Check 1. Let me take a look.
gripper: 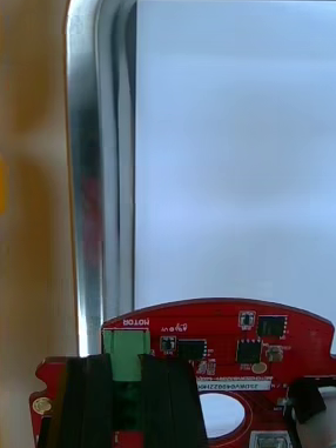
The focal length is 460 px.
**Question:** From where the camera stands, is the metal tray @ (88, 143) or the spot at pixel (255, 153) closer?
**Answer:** The metal tray @ (88, 143)

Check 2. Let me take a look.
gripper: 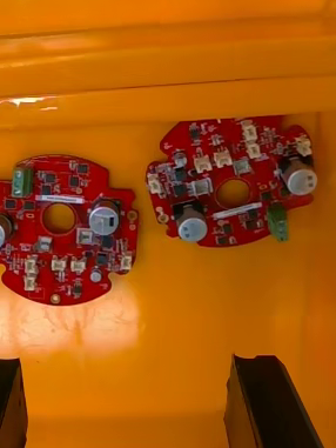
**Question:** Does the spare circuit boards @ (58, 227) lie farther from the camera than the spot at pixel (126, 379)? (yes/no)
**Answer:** No

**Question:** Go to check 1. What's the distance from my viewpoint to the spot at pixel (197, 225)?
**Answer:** 207 mm

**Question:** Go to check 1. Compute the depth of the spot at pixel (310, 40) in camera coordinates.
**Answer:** 179 mm

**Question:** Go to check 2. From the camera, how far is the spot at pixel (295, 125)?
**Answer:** 247 mm

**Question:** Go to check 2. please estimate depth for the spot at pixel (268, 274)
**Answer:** 298 mm

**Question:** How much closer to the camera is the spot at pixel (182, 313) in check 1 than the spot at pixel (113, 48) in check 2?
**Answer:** 61 mm

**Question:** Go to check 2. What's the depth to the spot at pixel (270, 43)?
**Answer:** 174 mm

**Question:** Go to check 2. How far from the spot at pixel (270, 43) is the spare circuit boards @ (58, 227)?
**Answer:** 159 mm

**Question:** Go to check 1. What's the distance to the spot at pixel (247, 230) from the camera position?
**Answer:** 210 mm

